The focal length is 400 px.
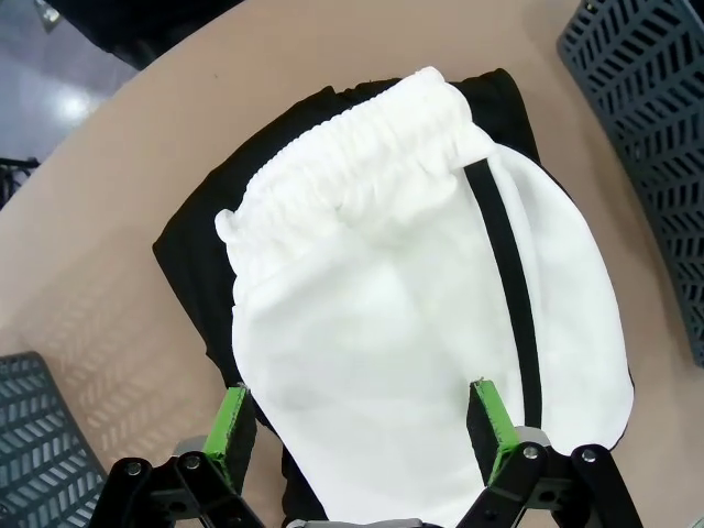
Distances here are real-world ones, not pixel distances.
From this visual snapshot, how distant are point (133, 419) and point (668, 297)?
392 mm

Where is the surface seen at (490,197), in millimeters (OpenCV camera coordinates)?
(56, -27, 150)

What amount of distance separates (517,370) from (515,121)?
0.435ft

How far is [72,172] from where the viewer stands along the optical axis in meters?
0.242

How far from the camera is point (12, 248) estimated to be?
9.73 inches

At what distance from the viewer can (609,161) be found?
0.221m

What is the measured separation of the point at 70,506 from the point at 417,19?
1.342 ft

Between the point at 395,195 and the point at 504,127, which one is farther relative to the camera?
the point at 504,127

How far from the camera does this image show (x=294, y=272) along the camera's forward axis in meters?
0.144

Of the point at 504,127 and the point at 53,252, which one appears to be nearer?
the point at 504,127

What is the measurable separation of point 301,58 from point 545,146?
0.165 meters

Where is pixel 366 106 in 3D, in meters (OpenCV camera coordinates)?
(0.006, -0.059, 0.140)

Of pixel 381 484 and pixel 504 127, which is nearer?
pixel 381 484

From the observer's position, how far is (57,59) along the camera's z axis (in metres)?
1.174

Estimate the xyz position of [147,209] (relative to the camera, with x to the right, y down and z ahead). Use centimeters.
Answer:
(-13.3, -3.7, 23.8)

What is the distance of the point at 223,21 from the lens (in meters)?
0.234

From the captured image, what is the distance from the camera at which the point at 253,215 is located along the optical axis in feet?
0.486

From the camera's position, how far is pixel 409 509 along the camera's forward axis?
0.556ft

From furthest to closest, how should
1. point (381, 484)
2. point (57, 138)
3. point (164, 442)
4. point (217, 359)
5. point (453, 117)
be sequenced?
point (57, 138) > point (164, 442) > point (217, 359) > point (381, 484) > point (453, 117)

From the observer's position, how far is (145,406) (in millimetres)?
239

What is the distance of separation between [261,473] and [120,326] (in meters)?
0.138

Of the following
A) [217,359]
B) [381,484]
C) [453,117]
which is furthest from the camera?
[217,359]

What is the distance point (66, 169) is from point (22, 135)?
5.096 ft
